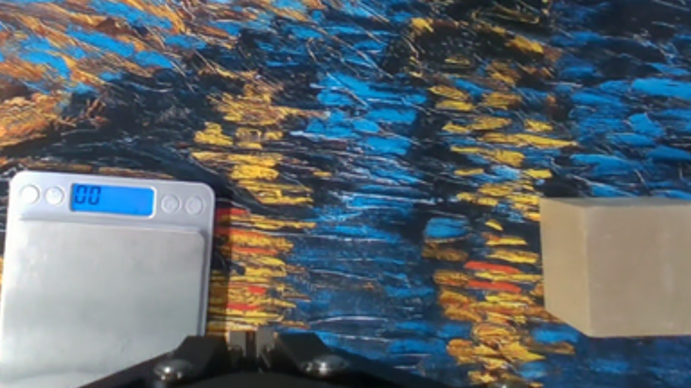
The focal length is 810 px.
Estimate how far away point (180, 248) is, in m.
0.41
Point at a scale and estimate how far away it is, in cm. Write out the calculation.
Location: (106, 234)
Endpoints: (3, 282), (207, 298)
Span in pixels = √((207 − 3)² + (298 − 282)²) = 205 px
Physical span ≈ 10.3 cm
Depth = focal length × physical span ÷ span in pixels = 810 × 10.3 ÷ 205 = 40.7 cm
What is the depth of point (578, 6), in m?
0.43
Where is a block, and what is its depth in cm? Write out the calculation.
Location: (629, 246)
Endpoints: (627, 197), (632, 337)
Span in pixels = √((632 − 627)² + (337 − 197)²) = 140 px
Physical span ≈ 6.2 cm
Depth = focal length × physical span ÷ span in pixels = 810 × 6.2 ÷ 140 = 35.9 cm
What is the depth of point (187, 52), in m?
0.43
